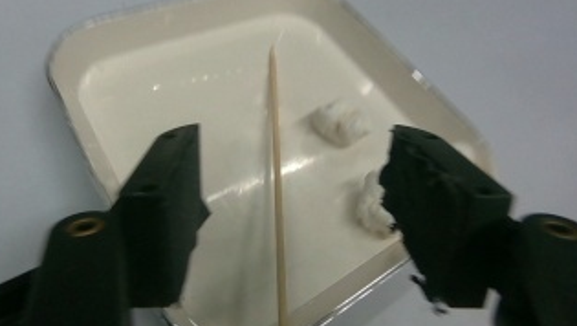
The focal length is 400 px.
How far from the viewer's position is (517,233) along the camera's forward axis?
7.3cm

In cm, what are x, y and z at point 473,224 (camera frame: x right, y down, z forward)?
(3.4, 1.1, 7.6)

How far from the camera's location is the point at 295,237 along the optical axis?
0.153 meters

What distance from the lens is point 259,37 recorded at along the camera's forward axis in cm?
20.9

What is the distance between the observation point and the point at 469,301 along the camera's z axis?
0.268ft

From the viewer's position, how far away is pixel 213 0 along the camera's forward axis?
0.194m

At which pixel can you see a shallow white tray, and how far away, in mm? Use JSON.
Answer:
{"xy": [77, 43], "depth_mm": 161}

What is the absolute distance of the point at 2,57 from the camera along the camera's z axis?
0.166 m

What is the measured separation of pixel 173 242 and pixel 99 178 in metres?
0.070

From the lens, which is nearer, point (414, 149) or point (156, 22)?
point (414, 149)

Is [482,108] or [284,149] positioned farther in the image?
[482,108]

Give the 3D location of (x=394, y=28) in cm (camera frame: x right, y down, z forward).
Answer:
(6.5, -8.3, 24.6)

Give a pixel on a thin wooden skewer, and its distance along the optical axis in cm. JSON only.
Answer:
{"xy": [277, 187], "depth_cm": 16.3}

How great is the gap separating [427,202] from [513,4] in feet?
0.912

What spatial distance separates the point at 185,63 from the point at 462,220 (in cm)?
15.0

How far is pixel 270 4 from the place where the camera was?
0.707ft

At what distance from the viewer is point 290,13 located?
0.223 metres

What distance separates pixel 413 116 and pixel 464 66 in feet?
0.229

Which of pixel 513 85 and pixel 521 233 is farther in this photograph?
pixel 513 85
